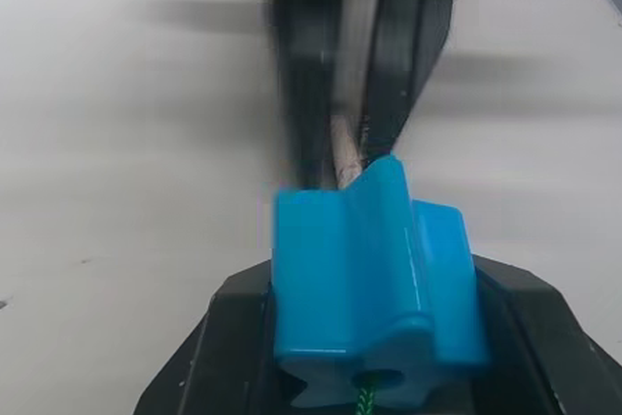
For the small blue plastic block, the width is 0.030 m.
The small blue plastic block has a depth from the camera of 0.074 m.
